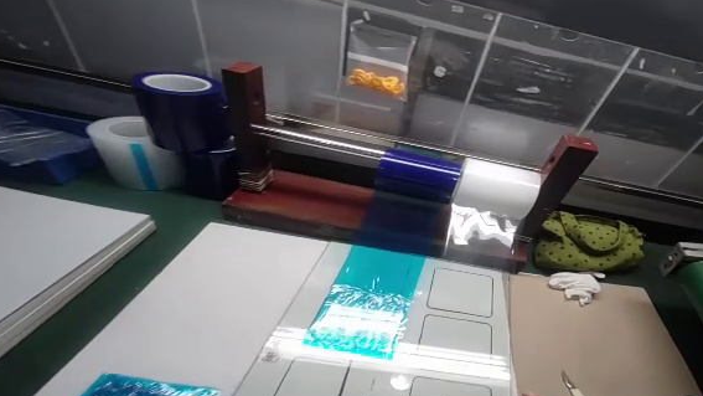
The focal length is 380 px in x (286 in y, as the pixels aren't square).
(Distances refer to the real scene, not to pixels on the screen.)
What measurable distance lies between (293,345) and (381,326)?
0.409 ft

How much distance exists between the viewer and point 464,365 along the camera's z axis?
514mm

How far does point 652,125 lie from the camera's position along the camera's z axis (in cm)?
59.8

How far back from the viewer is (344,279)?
636 mm

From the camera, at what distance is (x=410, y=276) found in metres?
0.632

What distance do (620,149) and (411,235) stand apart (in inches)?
18.12

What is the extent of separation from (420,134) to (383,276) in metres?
0.355

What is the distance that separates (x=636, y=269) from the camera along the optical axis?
0.775m

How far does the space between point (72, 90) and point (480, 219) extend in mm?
832

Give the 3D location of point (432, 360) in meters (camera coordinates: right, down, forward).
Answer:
(0.112, 0.308, 0.520)

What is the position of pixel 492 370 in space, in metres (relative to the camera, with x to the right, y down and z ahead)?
(0.201, 0.336, 0.509)

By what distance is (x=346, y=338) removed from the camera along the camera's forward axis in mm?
555

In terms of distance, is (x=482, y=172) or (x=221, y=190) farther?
(x=221, y=190)

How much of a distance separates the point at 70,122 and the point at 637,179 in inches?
43.97

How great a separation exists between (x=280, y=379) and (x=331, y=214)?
13.82 inches

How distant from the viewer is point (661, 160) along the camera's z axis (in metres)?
0.637

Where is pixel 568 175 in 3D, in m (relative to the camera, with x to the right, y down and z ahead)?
(0.345, -0.053, 0.561)

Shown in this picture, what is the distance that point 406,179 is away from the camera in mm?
666

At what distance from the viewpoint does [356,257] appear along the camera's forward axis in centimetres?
65.1
